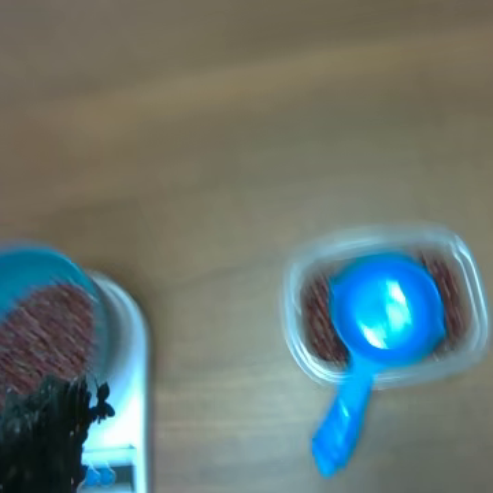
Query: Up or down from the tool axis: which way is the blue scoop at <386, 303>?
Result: Down.
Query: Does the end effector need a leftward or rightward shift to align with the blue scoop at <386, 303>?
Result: Right.
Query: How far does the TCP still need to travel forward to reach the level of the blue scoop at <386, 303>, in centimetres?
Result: 23.7 cm.
